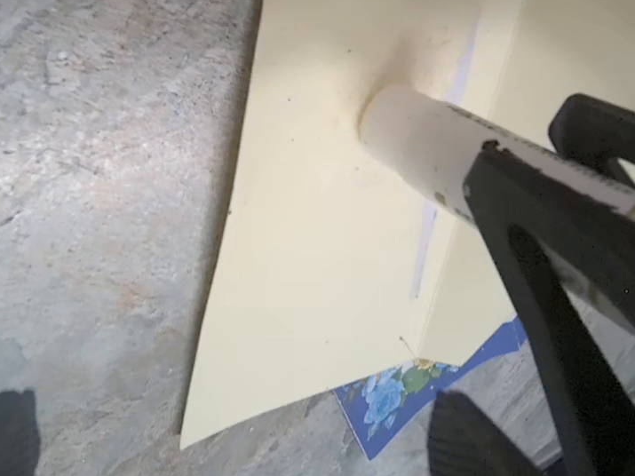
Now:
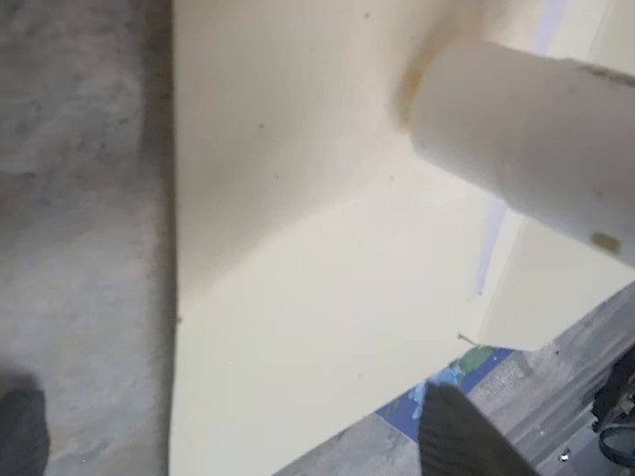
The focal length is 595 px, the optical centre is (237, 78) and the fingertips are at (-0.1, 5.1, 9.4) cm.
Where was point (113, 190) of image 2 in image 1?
[208, 118]
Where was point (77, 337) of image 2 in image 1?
[169, 215]
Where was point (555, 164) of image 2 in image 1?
[420, 152]
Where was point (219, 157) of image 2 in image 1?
[265, 114]
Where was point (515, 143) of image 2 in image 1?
[405, 140]
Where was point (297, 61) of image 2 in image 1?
[313, 66]
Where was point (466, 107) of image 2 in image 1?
[388, 120]
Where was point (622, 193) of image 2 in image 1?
[444, 168]
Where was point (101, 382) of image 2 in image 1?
[172, 259]
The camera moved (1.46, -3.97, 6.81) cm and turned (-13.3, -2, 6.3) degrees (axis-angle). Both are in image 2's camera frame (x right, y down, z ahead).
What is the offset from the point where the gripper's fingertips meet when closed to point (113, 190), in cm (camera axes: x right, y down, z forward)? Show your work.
Match in image 1: (208, 118)
Lens distortion: small
With the camera's turn undone = (208, 118) rotated by (13.3, 2, -6.3) degrees = (226, -19)
Disparity in y = -19 - 190 = -209 px
Pixels from centre = -19 - 78 = -97 px
Depth = (focal length * move down - pixels from centre * move ahead) / disparity = (595 * (-3.97) - (-97) * 6.81) / (-209) = (-2362.15 - (-660.57)) / (-209) = -1701.58 / (-209) = 8.1 cm
Right of the camera = (x - centre x) * depth / focal length = (113 - 237) * 8.1 / 595 = -1.7 cm
Down from the camera = (y - centre y) * depth / focal length = (190 - 78) * 8.1 / 595 = 1.5 cm
Offset = (right, down, depth) - fingertips = (-1.7, 1.5, 8.1) - (-0.1, 5.1, 9.4) = (-1.6, -3.6, -1.3) cm
Between the fingers? no
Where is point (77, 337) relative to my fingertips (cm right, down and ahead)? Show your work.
Match in image 1: (169, 215)
Lens distortion: small
With the camera's turn undone = (169, 215) rotated by (13.3, 2, -6.3) degrees = (199, 80)
Disparity in y = 80 - 337 = -257 px
Pixels from centre = 80 - 78 = 2 px
Depth = (focal length * move down - pixels from centre * move ahead) / disparity = (595 * (-3.97) - 2 * 6.81) / (-257) = (-2362.15 - 13.62) / (-257) = -2375.77 / (-257) = 9.2 cm
Right of the camera: about -2.5 cm
Down from the camera: about 3.7 cm
Offset = (right, down, depth) - fingertips = (-2.5, 3.7, 9.2) - (-0.1, 5.1, 9.4) = (-2.4, -1.4, -0.2) cm
Between the fingers? maybe
